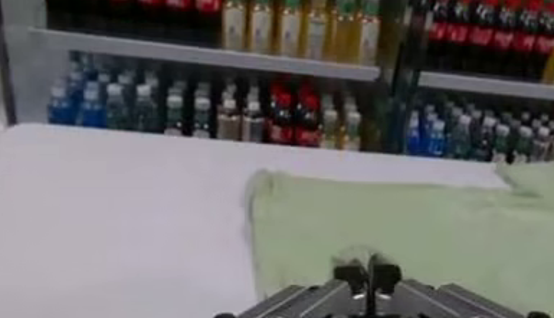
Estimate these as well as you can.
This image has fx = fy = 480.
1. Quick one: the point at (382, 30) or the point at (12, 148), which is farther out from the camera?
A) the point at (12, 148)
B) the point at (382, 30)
B
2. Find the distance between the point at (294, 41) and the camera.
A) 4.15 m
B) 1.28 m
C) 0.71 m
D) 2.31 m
B
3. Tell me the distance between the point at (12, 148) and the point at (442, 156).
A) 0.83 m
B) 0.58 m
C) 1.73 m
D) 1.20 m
D
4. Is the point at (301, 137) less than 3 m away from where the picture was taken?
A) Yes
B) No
A
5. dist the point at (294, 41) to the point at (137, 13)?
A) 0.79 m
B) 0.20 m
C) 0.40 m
C
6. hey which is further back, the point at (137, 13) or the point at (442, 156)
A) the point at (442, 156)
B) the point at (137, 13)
A
